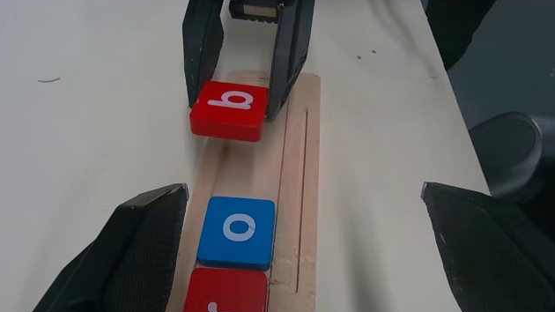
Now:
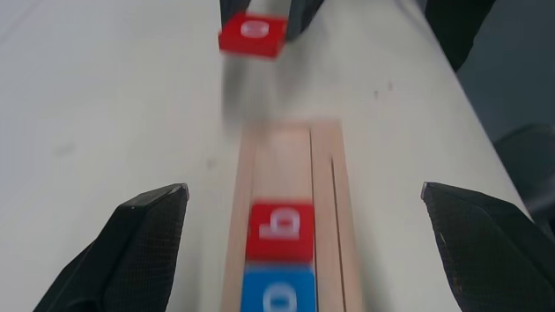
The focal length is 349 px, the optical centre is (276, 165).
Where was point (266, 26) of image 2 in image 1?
moved
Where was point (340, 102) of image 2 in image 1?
[326, 67]
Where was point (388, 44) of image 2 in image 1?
[382, 17]
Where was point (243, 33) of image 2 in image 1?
moved
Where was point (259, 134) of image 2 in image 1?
hidden
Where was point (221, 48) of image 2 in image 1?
moved
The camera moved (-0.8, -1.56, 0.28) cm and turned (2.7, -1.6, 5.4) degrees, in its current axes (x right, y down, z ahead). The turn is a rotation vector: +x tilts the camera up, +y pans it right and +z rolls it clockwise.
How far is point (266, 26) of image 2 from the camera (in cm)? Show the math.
Match in image 1: it moved, so can't triangulate
Estimated depth ≈ 17.6 cm
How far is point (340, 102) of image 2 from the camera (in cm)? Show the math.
Match in image 1: (326, 67)
Lens distortion: small
Without the rotation = (326, 67) rotated by (-2.7, 1.6, -5.4) degrees = (327, 79)
Shift in y = 79 - 102 = -23 px
Pixels from centre = 79 - 165 = -86 px
Depth = (focal length · move down - pixels from centre · move ahead) / shift = (349 · (-1.56) - (-86) · 0.28) / (-23) = (-544.44 - (-24.08)) / (-23) = -520.36 / (-23) = 22.6 cm
